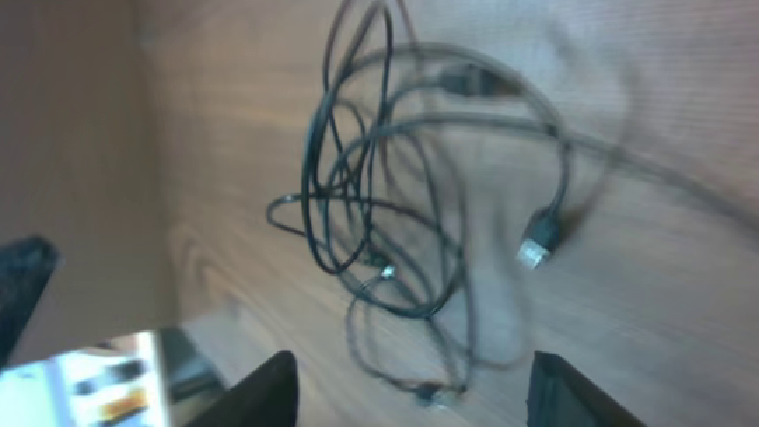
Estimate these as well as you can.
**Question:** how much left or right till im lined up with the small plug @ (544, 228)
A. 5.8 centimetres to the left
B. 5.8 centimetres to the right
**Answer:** B. 5.8 centimetres to the right

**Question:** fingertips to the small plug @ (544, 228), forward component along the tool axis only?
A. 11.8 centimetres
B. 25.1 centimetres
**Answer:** A. 11.8 centimetres

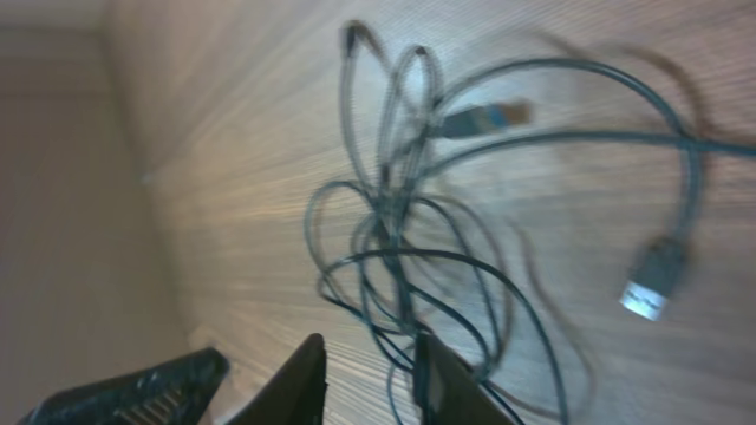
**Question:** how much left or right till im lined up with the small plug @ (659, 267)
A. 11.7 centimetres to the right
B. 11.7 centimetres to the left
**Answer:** A. 11.7 centimetres to the right

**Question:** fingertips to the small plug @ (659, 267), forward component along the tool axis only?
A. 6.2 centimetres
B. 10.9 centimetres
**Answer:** A. 6.2 centimetres

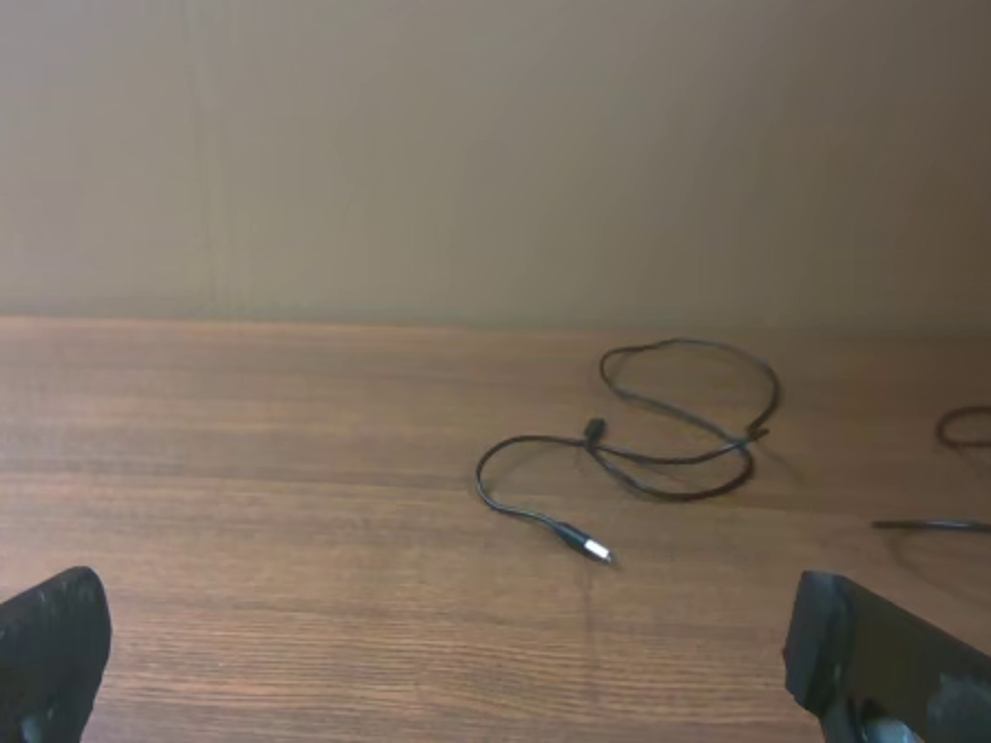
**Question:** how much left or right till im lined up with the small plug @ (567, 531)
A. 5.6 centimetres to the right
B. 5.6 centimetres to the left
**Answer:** A. 5.6 centimetres to the right

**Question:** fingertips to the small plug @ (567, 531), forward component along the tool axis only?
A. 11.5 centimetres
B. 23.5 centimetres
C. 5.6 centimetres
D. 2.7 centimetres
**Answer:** B. 23.5 centimetres

